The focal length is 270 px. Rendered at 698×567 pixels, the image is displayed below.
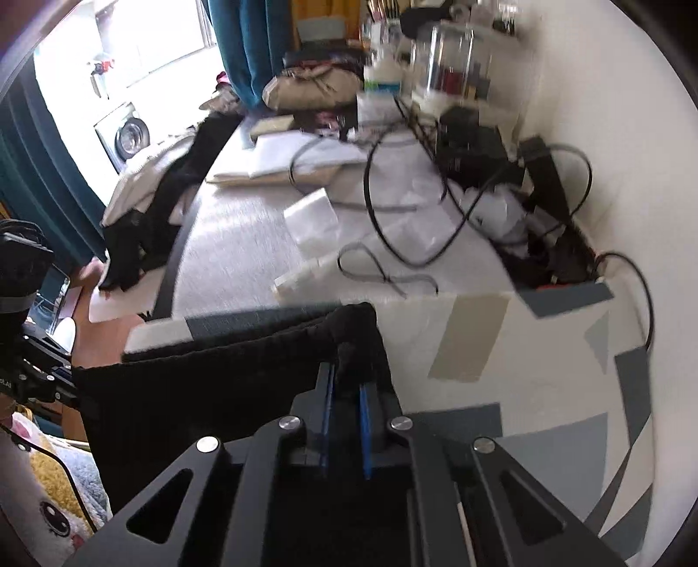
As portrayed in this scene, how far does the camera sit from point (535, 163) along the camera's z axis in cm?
24.5

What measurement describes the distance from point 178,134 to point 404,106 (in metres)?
0.71

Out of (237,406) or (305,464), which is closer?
(305,464)

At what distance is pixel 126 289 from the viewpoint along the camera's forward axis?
561 mm

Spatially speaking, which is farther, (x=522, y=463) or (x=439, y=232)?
(x=439, y=232)

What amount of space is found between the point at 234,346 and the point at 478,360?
0.596 ft

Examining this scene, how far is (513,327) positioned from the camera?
19.4cm

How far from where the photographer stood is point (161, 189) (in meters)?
0.55

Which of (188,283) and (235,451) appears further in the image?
(188,283)

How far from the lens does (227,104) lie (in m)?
0.91

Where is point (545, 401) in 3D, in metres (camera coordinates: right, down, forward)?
(0.165, 0.085, 0.161)

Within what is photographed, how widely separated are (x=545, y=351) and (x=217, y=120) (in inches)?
39.13

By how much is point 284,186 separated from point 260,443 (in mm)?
292

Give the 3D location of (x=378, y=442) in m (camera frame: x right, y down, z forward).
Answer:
(0.010, 0.045, 0.075)

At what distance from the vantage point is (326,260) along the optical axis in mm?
226

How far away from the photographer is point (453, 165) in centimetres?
30.5

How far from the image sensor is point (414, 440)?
2.78 inches

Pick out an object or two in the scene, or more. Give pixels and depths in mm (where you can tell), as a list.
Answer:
- wall (610,131)
- garment (209,393): 169 mm
